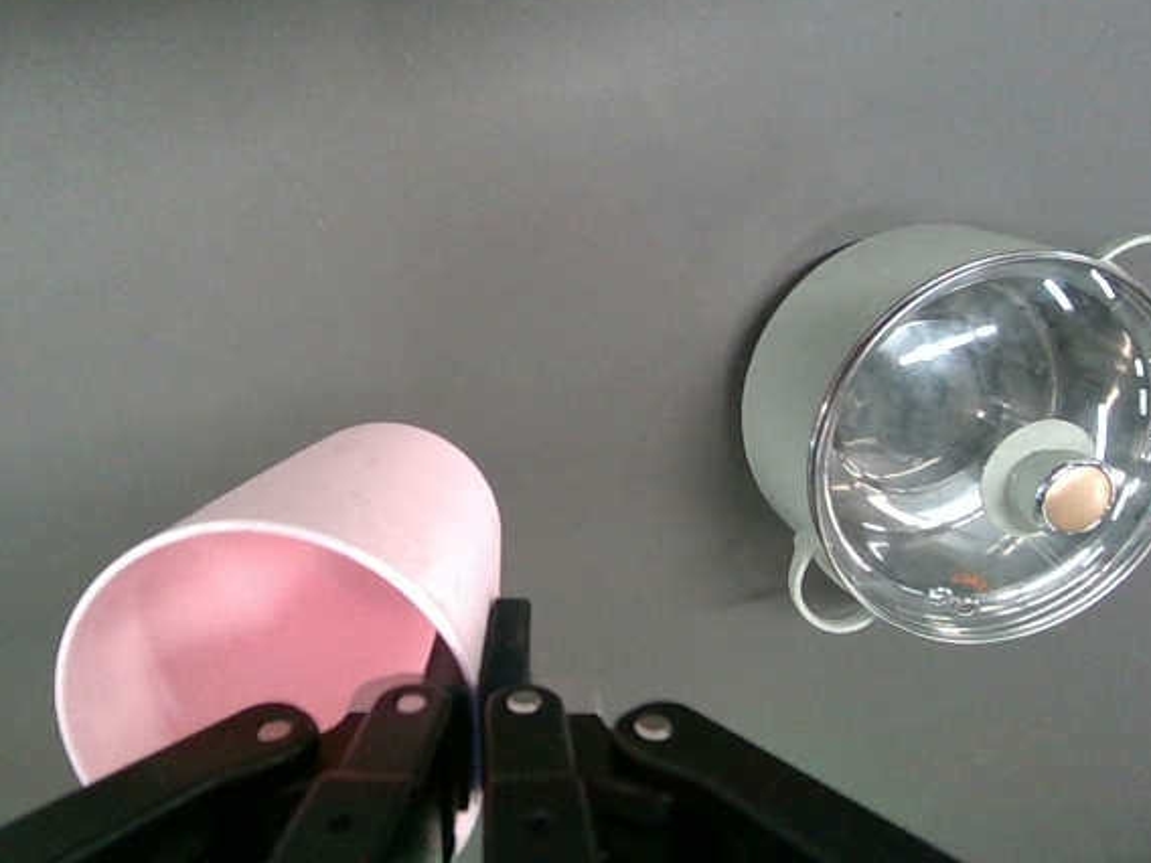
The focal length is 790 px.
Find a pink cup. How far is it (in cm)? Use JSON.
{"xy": [311, 584], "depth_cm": 26.4}
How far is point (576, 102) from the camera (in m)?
0.509
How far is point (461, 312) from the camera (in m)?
0.540
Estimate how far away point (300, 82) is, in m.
0.492
